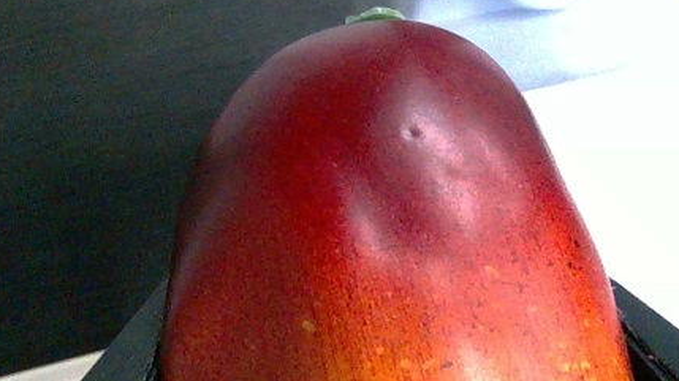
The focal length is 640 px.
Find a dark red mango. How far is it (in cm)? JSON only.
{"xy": [399, 290], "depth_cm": 6.9}
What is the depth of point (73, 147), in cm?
42.5
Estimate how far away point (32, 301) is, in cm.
35.2
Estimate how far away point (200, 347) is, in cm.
7.1
